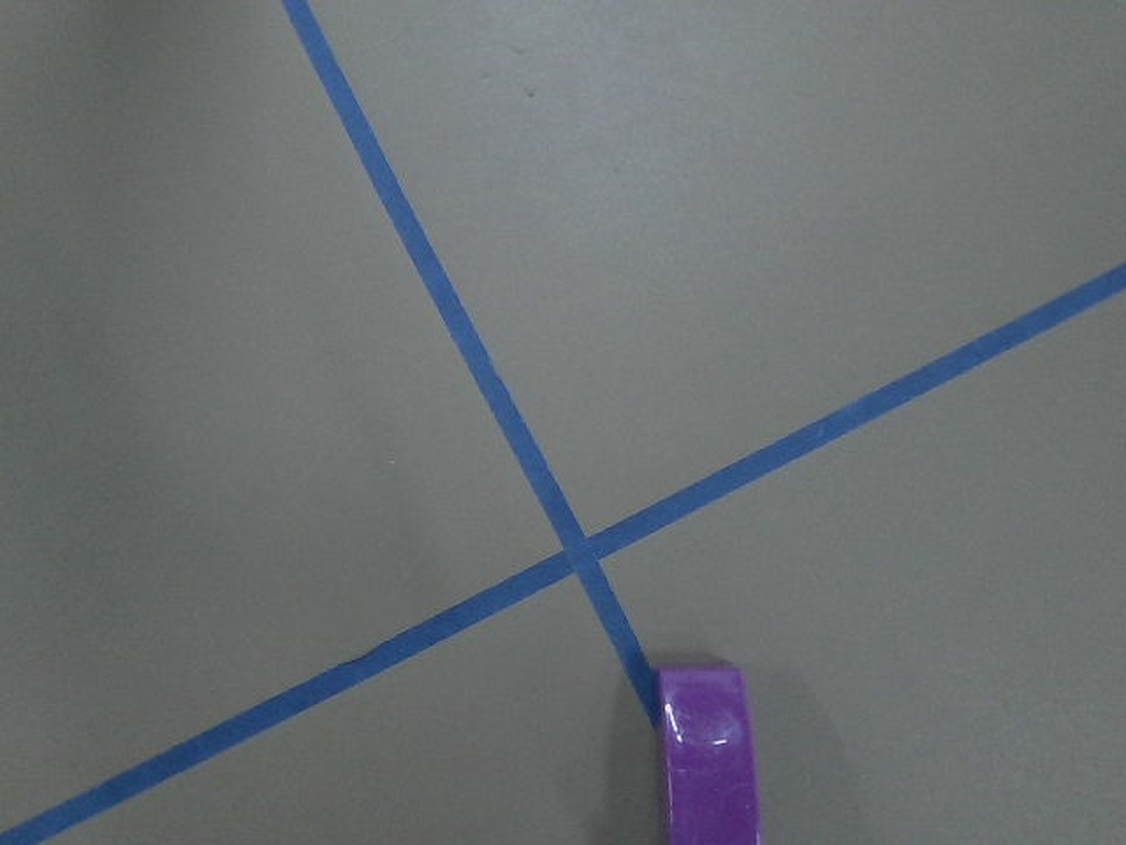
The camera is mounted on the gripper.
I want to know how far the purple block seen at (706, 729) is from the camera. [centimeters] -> The camera is 28.7 centimetres from the purple block seen at (706, 729).
